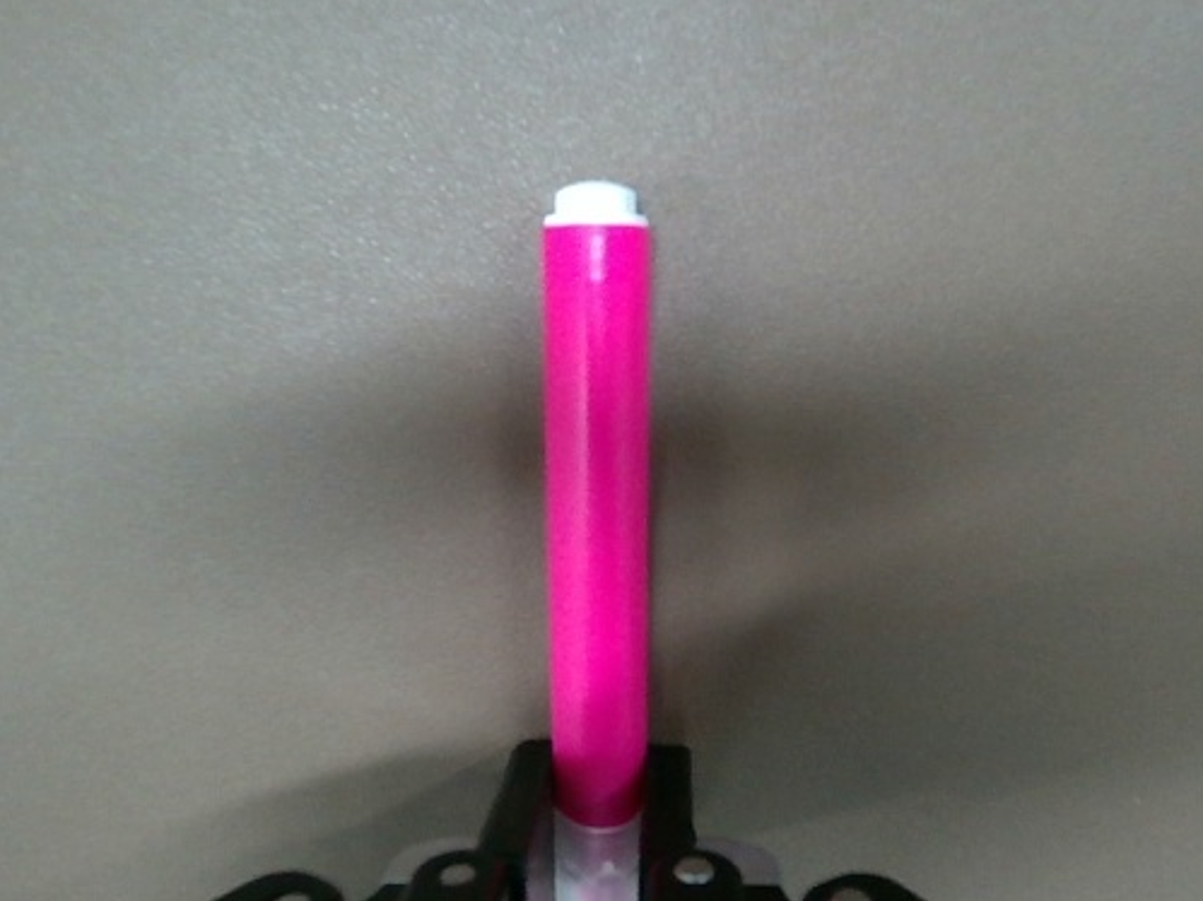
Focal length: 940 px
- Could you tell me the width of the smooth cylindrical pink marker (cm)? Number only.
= 1.4
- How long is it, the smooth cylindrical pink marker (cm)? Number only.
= 9.4
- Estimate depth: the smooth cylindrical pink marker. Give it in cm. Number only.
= 12.0
